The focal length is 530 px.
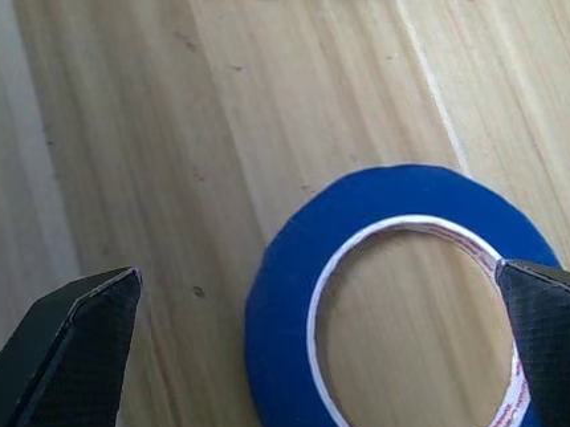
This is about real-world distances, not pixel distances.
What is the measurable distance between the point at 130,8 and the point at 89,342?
5.74 inches

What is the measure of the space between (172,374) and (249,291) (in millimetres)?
35

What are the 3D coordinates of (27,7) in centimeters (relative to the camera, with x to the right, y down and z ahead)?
(-8.8, -7.0, 17.7)

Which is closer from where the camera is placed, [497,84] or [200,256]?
[200,256]

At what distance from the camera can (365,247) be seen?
17.9cm

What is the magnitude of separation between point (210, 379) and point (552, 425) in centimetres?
10.2

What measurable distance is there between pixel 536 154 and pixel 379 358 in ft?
0.350

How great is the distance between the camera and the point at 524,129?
0.697 ft

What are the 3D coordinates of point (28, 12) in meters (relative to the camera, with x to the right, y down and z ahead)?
(-0.088, -0.069, 0.177)

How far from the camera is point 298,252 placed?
166 millimetres

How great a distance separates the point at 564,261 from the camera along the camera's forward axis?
20.1 centimetres

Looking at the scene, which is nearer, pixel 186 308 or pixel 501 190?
pixel 186 308

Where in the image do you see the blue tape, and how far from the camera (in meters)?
[411, 345], 0.178 meters

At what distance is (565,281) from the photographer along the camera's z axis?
84mm

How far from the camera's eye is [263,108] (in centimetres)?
18.9

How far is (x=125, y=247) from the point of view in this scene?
165 millimetres

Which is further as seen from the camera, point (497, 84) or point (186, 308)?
point (497, 84)

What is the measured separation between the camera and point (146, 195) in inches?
6.74
